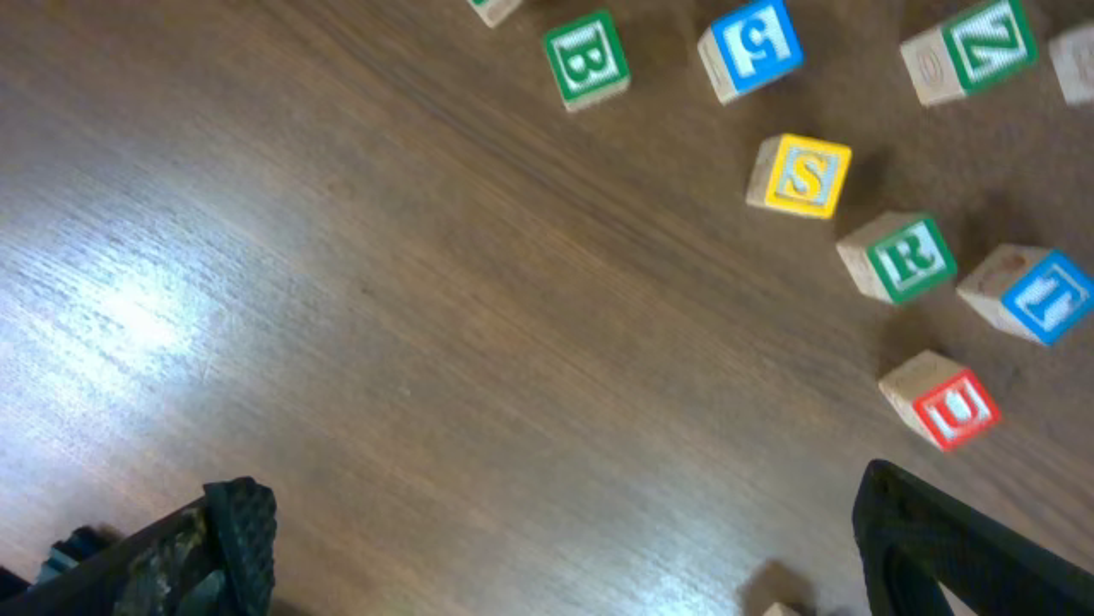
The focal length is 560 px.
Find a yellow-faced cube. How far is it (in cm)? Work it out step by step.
Pixel: (799, 173)
Edge pixels: (791, 212), (807, 138)
Size in the image = √((807 − 791)² + (212 − 138)²) = 76 px
Physical size ≈ 3.1 cm
Distance from the camera = focal length × physical size / size in the image = 560 × 3.1 / 76 = 22.8 cm
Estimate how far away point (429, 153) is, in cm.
28.0
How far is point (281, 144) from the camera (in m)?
0.285
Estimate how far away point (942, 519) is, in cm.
6.9
